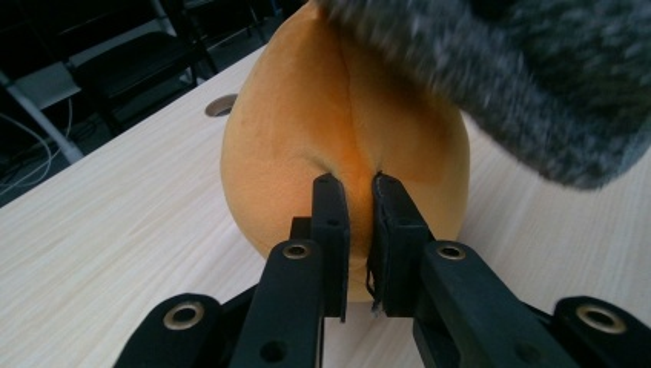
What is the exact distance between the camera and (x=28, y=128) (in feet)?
4.904

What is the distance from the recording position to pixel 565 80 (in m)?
0.086

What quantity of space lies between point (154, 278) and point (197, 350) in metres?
0.212

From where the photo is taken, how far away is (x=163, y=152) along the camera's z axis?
0.350 meters

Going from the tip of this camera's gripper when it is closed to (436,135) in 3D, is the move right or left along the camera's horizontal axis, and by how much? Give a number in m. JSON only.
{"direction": "right", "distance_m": 0.030}

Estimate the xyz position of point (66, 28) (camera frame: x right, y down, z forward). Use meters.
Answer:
(-0.994, -0.600, 1.269)

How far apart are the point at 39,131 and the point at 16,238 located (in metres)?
1.643

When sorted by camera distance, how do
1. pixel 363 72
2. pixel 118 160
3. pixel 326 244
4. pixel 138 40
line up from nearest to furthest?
pixel 326 244
pixel 363 72
pixel 118 160
pixel 138 40

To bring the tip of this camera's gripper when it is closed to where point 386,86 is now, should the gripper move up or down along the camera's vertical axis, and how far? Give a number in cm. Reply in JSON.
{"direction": "up", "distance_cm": 3.8}

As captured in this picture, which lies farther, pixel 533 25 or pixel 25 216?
pixel 25 216

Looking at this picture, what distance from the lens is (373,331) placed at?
18.0 centimetres

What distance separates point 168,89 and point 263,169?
1.794 m

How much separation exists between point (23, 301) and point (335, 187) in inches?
10.98

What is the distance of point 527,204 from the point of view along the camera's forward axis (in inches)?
8.70

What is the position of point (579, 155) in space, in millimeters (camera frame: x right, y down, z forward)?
(73, -8, 95)

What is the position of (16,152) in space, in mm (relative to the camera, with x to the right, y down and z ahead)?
(-1454, -149, 1553)

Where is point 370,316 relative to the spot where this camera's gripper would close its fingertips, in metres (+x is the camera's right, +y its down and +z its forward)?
(0.016, 0.067, 0.073)

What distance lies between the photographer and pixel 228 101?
16.42 inches

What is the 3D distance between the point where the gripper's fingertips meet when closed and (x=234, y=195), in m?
0.044

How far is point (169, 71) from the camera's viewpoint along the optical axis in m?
1.210

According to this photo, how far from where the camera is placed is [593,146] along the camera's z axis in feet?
0.307

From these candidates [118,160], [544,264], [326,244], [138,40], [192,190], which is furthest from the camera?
[138,40]

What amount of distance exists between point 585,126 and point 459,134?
0.144 feet

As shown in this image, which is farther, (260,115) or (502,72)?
(260,115)

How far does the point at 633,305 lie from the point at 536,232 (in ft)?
0.181

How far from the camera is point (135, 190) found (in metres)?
0.311

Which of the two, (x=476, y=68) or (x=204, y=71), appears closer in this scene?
(x=476, y=68)
